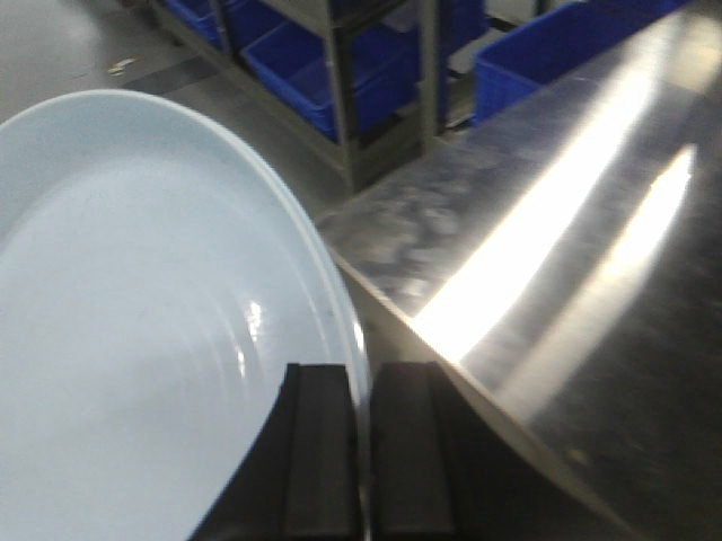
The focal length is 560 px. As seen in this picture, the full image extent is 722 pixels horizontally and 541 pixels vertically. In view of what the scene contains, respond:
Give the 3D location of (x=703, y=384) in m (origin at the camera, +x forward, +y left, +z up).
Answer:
(0.300, -0.176, -0.071)

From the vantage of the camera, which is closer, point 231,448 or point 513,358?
point 231,448

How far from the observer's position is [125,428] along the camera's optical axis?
0.172 meters

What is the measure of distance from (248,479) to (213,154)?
99 millimetres

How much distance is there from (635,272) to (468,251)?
10.2 cm

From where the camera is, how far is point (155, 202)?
0.570 ft

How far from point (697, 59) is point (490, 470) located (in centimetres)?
58.7

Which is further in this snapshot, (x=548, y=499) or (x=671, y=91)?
(x=671, y=91)

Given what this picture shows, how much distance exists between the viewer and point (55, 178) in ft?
0.609

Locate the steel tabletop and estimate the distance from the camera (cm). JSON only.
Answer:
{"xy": [587, 225], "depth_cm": 38.7}

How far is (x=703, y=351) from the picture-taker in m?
0.315

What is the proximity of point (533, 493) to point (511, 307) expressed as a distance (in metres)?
0.272

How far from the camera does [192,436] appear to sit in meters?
0.165

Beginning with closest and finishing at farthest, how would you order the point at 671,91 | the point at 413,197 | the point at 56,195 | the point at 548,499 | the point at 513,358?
the point at 548,499 → the point at 56,195 → the point at 513,358 → the point at 413,197 → the point at 671,91

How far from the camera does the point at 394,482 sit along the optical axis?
0.271 ft

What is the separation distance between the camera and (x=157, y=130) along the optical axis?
0.163 m

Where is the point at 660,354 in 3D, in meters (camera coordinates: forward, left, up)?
(0.316, -0.163, -0.058)

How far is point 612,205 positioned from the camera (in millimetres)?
400

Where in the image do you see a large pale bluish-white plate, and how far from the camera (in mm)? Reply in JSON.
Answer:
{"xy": [137, 317], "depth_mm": 174}
